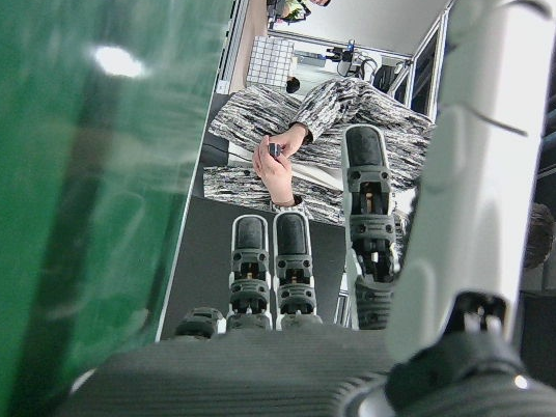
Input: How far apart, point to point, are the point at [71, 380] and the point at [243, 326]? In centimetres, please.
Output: About 9.0 cm
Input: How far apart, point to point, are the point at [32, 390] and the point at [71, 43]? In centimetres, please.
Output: About 7.0 cm
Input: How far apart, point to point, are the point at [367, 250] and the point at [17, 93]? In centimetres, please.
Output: About 13.2 cm
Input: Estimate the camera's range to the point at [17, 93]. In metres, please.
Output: About 0.076 m
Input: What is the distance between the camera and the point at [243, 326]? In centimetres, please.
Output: About 20.1 cm
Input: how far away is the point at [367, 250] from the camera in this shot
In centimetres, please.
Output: About 17.9 cm
